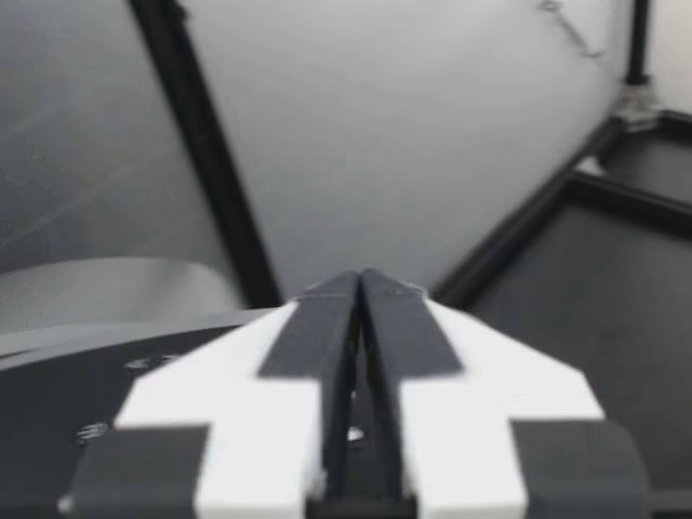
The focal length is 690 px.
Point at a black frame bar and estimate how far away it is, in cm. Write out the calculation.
Position in the image: (200, 151)
Opposite edges: (189, 158), (226, 144)
Size in pixels = sqrt((226 - 189)**2 + (158 - 144)**2) = 40 px
Actual size ~ 2.4 cm
Distance from the camera = focal length * actual size / size in pixels = 690 * 2.4 / 40 = 41.4 cm
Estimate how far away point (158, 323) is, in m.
0.257
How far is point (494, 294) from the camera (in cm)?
66.7
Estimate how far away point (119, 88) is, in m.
0.364
